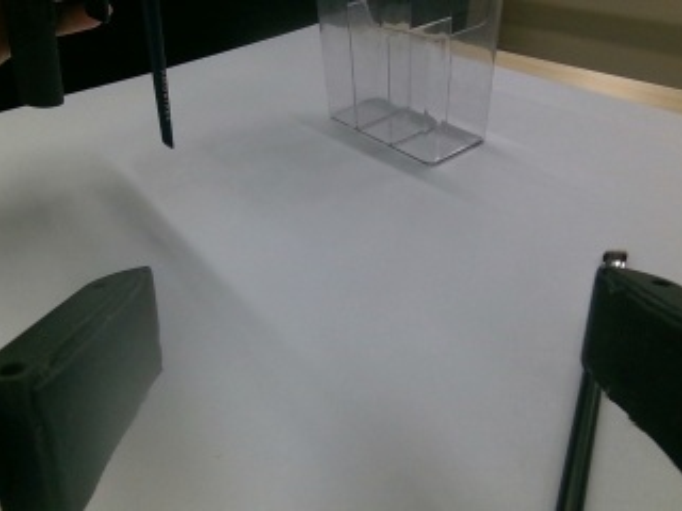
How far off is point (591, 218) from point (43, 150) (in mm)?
437

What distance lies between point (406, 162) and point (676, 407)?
273mm

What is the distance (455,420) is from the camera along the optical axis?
0.175 metres

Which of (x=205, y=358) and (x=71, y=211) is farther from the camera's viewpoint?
(x=71, y=211)

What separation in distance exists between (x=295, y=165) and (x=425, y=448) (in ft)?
0.755

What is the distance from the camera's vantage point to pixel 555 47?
1.419m

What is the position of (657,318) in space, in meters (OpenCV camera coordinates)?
(0.049, 0.010, 0.073)

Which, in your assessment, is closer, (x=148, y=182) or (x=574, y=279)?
(x=574, y=279)

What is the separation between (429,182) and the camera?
30.8 centimetres

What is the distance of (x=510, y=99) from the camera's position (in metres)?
0.396

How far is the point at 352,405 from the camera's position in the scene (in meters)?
0.184

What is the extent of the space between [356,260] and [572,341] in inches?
4.32

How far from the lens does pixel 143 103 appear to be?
0.472 m

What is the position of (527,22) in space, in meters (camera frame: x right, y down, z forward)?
(0.580, -0.726, 1.446)

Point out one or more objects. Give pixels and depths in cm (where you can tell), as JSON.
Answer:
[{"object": "brush handle", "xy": [580, 452], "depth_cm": 15.8}, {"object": "clear container", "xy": [412, 73]}]

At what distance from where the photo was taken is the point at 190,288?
246 mm

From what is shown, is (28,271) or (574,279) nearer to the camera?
(574,279)

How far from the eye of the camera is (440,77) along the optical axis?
288 mm
